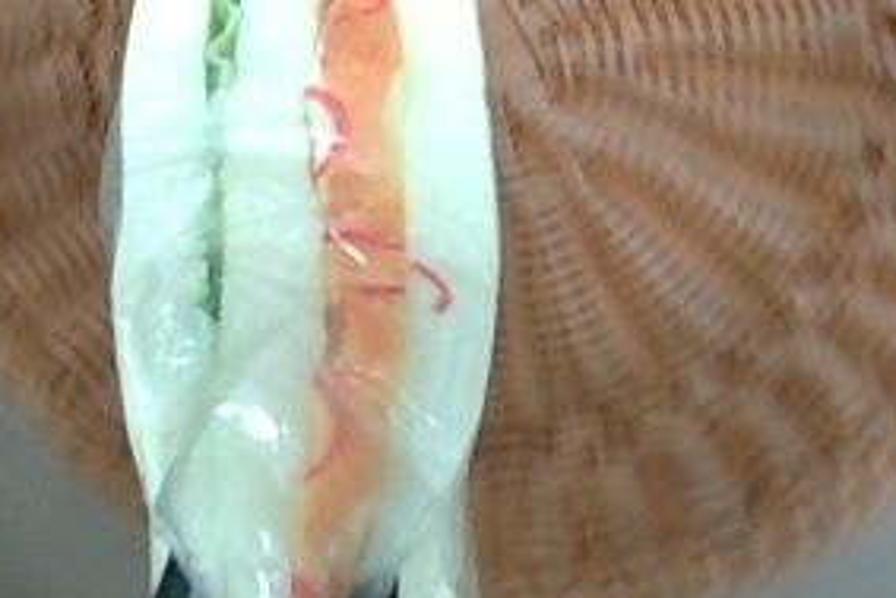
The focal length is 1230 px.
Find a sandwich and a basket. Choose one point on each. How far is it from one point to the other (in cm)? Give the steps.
Sandwich: pixel (311, 251), depth ≈ 15.3 cm
Basket: pixel (793, 26), depth ≈ 32.0 cm
Offset in the image plane ≈ 12.5 cm
Depth offset = 32.0 − 15.3 = 16.7 cm
Distance = √(offset in the image plane² + depth offset²) = √(12.5² + 16.7²) = 20.9 cm
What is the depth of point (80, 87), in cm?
34.2
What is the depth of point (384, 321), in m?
0.149
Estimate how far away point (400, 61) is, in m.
0.168
